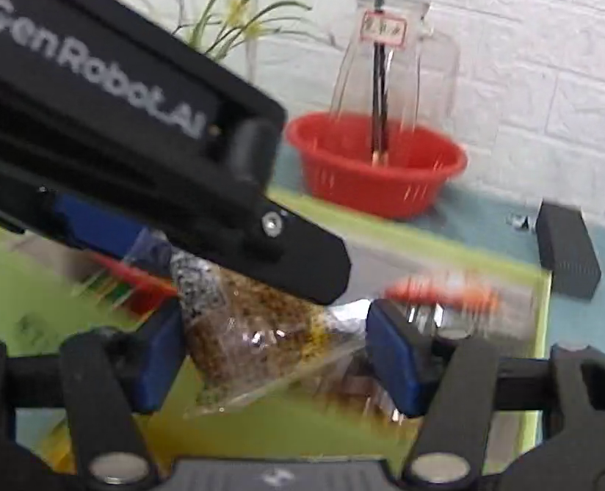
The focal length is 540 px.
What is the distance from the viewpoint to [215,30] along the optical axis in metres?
0.594

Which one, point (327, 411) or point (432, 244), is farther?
point (432, 244)

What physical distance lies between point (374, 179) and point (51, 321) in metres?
0.324

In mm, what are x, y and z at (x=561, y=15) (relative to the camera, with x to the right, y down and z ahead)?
(288, -243, 514)

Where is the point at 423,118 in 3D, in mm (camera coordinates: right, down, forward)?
(125, -129, 544)

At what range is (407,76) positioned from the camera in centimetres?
53.0

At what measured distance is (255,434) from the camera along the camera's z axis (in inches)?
8.12

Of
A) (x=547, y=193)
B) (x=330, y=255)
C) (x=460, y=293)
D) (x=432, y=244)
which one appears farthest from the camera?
(x=547, y=193)

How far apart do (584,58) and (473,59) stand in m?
0.129

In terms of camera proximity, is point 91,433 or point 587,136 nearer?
point 91,433

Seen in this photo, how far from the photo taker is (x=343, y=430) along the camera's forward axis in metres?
0.186

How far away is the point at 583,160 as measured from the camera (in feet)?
1.874

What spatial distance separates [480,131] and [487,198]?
0.080 meters

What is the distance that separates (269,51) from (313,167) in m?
0.226

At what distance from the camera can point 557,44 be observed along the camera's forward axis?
0.529 metres

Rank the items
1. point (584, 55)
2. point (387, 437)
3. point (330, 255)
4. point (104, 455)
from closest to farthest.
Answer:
point (104, 455), point (330, 255), point (387, 437), point (584, 55)

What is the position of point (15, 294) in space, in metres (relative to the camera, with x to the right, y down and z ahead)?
(-0.145, 0.029, 0.251)

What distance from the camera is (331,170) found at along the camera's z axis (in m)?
0.510

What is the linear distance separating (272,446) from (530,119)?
0.510 m

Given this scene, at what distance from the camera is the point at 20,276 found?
0.242m

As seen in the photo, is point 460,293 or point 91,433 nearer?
point 91,433

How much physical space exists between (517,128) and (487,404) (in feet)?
1.902

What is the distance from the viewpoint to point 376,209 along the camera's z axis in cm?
52.4
